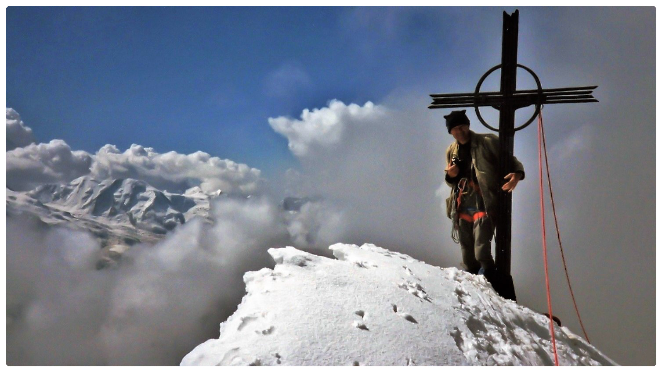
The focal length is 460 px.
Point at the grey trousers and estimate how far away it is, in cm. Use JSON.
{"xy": [476, 244], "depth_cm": 482.8}
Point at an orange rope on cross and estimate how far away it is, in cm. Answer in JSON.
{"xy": [544, 239], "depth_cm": 425.6}
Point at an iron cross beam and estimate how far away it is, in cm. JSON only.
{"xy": [508, 130], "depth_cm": 467.0}
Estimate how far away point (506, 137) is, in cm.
468.4
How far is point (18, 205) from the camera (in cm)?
441.9
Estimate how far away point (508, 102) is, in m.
4.652
